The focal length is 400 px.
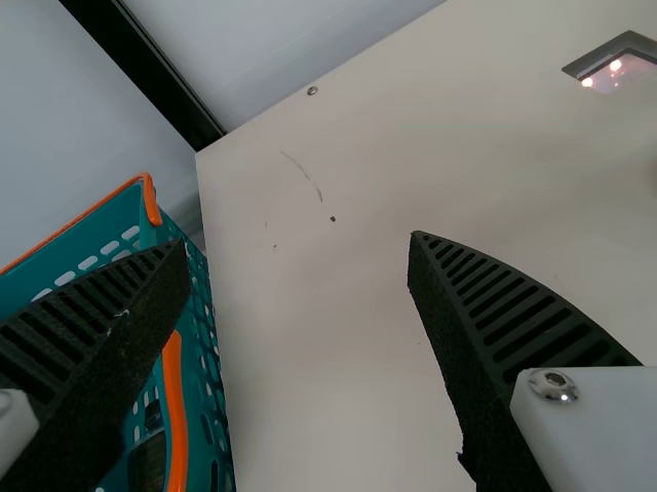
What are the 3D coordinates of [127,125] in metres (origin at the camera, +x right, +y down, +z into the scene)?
(-0.249, -0.141, 0.492)

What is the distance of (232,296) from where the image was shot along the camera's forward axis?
0.35 m

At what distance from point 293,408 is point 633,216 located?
0.843 ft

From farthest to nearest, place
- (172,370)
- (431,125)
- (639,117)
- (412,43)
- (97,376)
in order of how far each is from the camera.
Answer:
(412,43) → (431,125) → (639,117) → (172,370) → (97,376)

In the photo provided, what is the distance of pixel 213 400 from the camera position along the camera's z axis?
0.29 metres

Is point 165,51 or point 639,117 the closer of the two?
point 639,117

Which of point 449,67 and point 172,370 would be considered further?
point 449,67

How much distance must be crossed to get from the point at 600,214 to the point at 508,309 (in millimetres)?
223

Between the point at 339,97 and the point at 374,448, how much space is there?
1.148 feet

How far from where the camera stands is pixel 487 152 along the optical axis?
1.076 feet

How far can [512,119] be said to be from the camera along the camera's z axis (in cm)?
33.5

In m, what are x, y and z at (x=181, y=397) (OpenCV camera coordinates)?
(-0.086, 0.092, 0.231)

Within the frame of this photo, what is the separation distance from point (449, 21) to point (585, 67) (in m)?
0.17

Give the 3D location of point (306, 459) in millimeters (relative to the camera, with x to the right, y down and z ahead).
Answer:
(-14, 140, 252)

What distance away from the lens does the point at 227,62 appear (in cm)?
48.0

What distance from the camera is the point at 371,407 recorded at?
0.25 m

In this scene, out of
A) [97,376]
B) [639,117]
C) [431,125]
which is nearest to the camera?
[97,376]

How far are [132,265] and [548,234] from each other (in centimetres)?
26.0

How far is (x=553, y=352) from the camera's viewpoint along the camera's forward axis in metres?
0.08

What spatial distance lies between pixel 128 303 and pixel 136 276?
0.041 feet

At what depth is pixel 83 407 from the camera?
0.251ft

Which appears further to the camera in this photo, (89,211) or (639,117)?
(89,211)

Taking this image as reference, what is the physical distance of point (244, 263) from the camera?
368 millimetres
